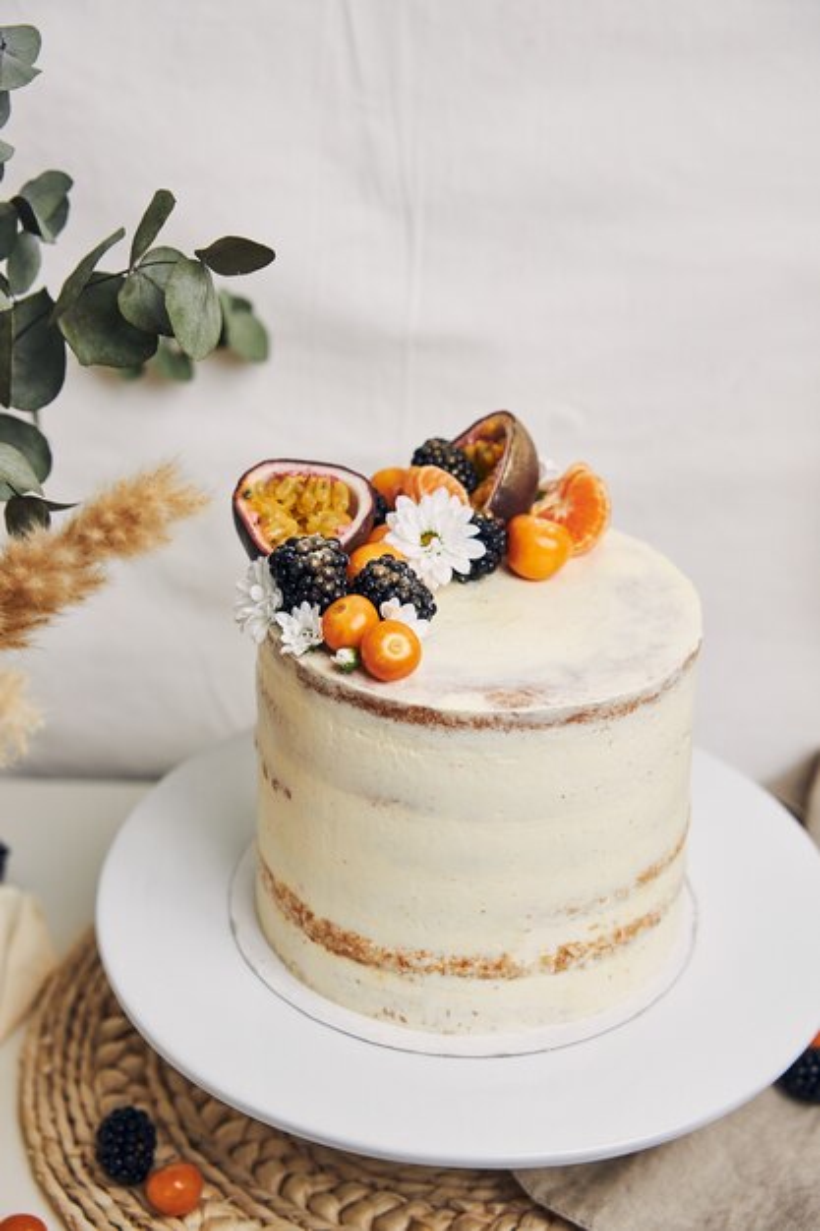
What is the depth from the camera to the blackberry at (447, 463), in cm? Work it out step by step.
Opposite edges: (415, 450), (476, 483)
Actual size parallel to the image plane ≈ 2.6 cm
Size in pixels = √((476 - 415)² + (483 - 450)²) = 69 px
Focal length ≈ 1840 px
Depth = focal length · actual size / size in pixels = 1840 · 2.6 / 69 = 69.3 cm
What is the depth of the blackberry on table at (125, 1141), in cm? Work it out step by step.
Opposite edges: (126, 1105), (126, 1187)
Actual size parallel to the image plane ≈ 2.9 cm
Size in pixels = 1187 - 1105 = 82 px
Depth = focal length · actual size / size in pixels = 1840 · 2.9 / 82 = 65.1 cm
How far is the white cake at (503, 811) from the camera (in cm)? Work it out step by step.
Opposite edges: (497, 571), (497, 1030)
Actual size parallel to the image plane ≈ 15.4 cm
Size in pixels = 1030 - 571 = 459 px
Depth = focal length · actual size / size in pixels = 1840 · 15.4 / 459 = 61.7 cm
